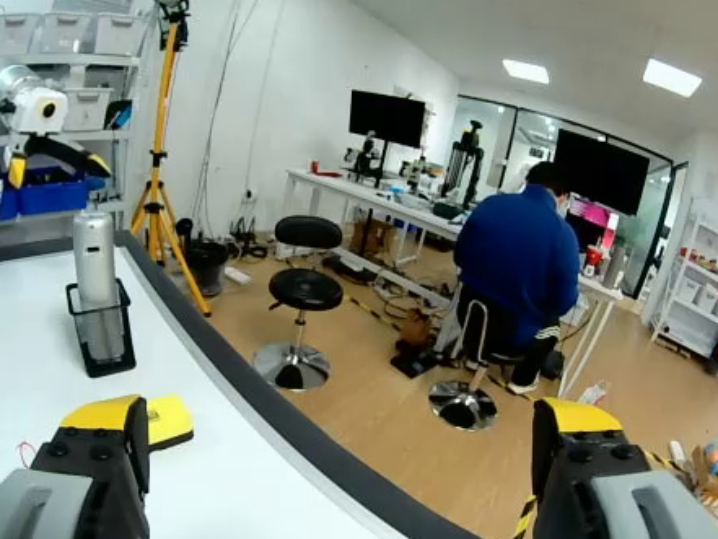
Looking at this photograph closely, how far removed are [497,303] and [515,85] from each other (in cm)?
496.7

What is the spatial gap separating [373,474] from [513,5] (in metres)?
3.390

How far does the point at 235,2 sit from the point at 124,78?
3.960 feet

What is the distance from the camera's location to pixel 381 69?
3683 mm

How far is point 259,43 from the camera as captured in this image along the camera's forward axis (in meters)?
2.382

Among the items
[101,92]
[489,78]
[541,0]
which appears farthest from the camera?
[489,78]

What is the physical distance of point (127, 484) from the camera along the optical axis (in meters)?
0.058

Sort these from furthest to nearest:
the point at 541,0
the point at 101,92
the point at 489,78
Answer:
1. the point at 489,78
2. the point at 541,0
3. the point at 101,92

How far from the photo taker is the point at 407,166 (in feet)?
8.897

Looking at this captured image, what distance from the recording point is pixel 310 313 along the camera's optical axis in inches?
84.33

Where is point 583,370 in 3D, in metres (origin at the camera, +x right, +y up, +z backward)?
(1.736, -0.789, -2.156)

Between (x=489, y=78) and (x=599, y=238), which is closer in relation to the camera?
(x=599, y=238)

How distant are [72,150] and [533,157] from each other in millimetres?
5913

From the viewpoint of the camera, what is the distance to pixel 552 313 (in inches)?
44.37

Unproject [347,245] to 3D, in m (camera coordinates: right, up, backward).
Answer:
(-0.118, 0.254, -3.566)

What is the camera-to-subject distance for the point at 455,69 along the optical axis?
15.427 ft

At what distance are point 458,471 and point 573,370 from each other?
4.603 ft

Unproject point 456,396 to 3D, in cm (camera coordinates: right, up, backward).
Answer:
(49.4, -63.8, -159.8)

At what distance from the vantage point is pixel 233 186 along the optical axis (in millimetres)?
2813

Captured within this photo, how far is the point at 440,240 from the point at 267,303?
2.843 metres

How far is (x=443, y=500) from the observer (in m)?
1.054

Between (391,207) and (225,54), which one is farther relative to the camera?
(225,54)

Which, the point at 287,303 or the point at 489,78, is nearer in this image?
the point at 287,303
